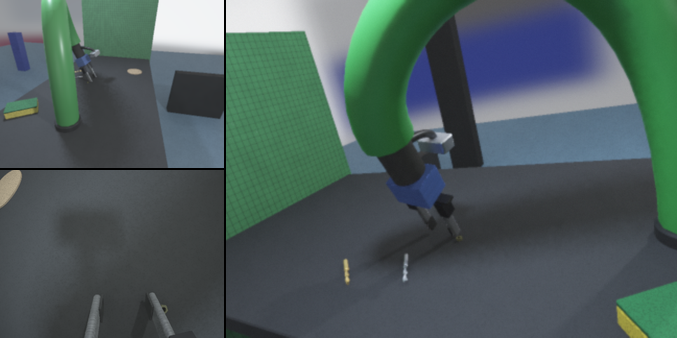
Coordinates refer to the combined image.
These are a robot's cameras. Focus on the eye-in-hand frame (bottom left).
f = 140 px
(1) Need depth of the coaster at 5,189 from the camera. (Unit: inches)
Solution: 8.1 in, roughly.
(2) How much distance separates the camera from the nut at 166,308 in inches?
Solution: The camera is 5.2 in from the nut at 166,308.
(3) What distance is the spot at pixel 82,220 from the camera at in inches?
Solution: Somewhere near 6.6 in.
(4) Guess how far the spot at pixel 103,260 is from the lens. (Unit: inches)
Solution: About 6.1 in.
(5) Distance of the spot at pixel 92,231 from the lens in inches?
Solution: Maybe 6.4 in.
